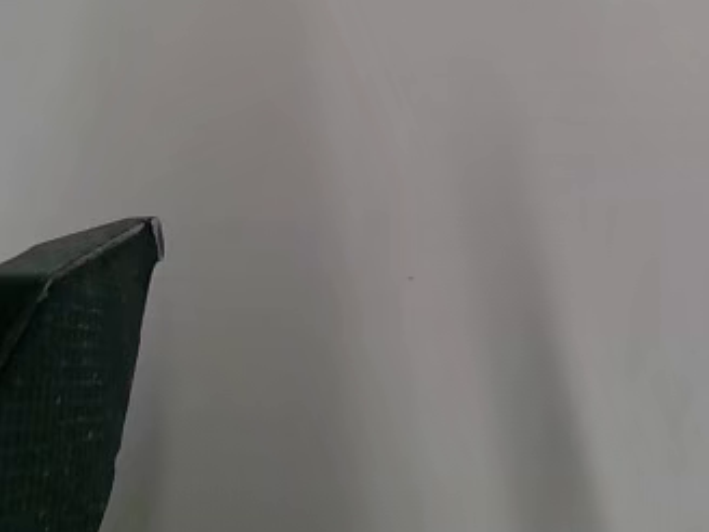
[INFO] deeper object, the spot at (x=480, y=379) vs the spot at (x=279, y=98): spot at (x=279, y=98)
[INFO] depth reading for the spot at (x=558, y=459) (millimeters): 163
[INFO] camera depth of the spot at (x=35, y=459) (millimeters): 72
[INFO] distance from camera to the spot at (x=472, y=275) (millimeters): 178
